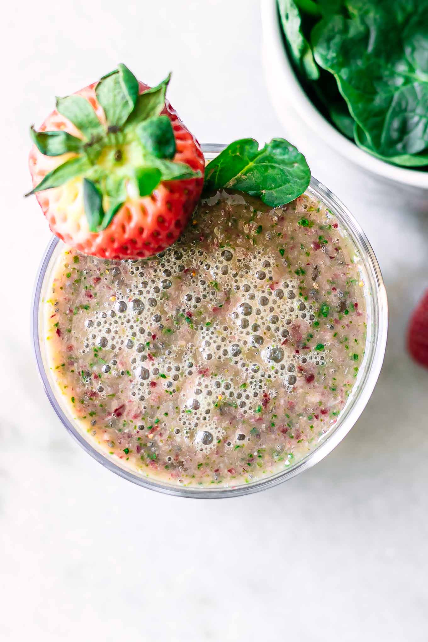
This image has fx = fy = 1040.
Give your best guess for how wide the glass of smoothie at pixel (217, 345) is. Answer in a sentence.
That'd be about 3.2 inches.
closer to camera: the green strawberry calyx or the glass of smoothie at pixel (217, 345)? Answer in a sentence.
The closer one is the green strawberry calyx.
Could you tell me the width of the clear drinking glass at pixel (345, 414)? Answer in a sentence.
It measures about 3.2 inches.
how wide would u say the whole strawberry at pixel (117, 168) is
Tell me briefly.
1.4 inches
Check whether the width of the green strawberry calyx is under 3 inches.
Yes.
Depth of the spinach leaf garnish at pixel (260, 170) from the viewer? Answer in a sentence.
The depth is 9.0 inches.
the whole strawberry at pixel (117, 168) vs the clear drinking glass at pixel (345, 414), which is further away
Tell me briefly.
Looks like the clear drinking glass.
